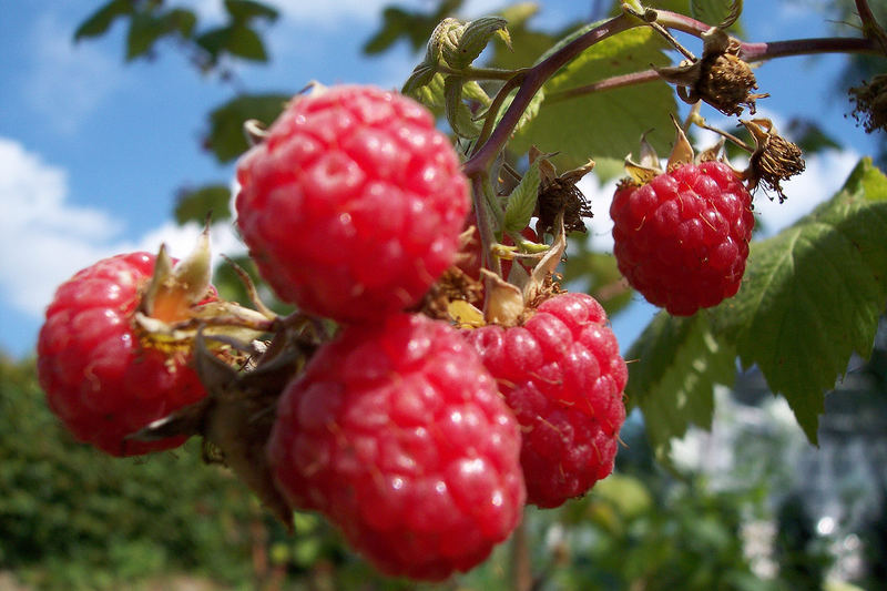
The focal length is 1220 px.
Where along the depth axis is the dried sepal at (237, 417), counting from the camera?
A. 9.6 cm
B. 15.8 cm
A
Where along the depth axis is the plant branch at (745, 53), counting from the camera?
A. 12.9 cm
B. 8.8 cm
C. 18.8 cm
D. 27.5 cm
A
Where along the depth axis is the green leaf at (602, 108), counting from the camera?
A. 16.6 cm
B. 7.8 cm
A
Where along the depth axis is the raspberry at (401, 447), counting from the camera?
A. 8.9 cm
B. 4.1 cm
A
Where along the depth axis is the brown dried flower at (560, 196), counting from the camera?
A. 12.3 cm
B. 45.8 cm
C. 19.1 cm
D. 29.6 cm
A
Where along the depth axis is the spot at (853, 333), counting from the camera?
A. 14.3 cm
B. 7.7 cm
A
